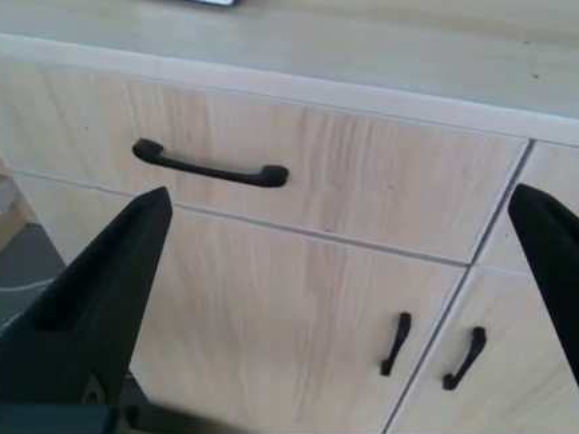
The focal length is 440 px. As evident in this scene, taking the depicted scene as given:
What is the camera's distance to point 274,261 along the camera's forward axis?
444mm

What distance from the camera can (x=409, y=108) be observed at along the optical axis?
28.8 cm

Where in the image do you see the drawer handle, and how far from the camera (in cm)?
(207,168), 35.6 cm

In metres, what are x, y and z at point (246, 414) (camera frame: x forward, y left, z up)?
(0.830, 0.080, -0.371)

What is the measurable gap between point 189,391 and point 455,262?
613 mm

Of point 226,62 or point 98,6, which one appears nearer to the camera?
point 226,62

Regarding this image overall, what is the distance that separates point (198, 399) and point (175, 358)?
0.171 meters

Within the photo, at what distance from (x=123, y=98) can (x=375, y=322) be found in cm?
33.2

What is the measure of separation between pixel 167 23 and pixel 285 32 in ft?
0.303

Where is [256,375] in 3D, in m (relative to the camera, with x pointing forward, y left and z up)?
(0.678, 0.051, -0.243)

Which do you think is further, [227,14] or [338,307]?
[338,307]

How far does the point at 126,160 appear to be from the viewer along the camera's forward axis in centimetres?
39.2

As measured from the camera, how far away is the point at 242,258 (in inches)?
17.89

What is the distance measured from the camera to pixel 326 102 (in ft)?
0.977

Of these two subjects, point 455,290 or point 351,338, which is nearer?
point 455,290

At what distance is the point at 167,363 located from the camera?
28.96 inches

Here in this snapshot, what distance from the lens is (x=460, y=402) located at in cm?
57.4

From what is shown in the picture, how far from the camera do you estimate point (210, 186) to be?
0.387 metres
